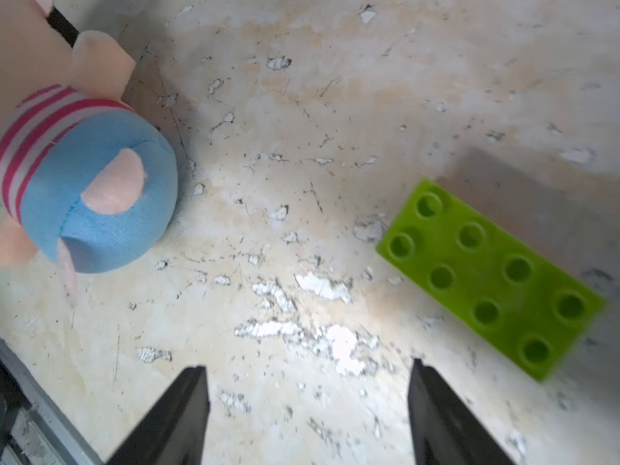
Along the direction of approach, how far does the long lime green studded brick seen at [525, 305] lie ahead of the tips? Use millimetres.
20 mm.
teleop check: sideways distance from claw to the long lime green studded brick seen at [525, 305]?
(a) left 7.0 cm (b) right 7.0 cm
(b)
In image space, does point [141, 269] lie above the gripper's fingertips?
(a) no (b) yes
(b)
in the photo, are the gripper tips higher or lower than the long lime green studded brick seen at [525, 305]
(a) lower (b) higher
(a)
